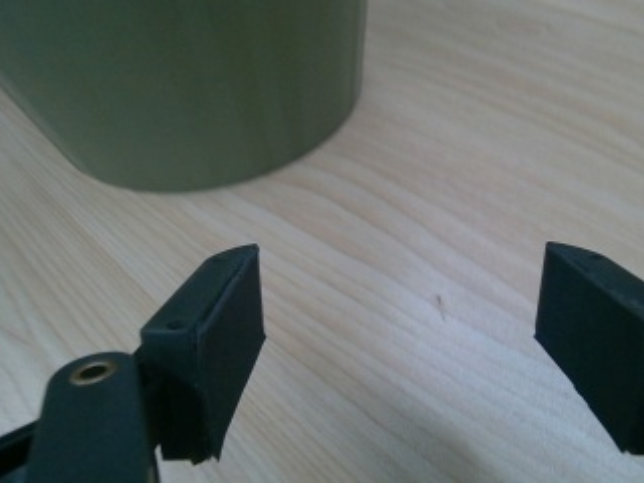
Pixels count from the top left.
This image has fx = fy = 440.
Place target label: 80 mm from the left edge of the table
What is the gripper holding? The gripper isn't holding anything.
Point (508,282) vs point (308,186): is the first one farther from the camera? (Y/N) N
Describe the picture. Two dark gripper fingers are open above a light wood-grain surface, with the lower part of a smooth green container at the upper left.
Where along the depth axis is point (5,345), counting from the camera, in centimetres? 16.1
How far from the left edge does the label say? The label says 80 mm.
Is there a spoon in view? No, there isn't.
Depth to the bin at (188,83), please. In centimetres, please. 15.4
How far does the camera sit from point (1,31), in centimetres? 14.0
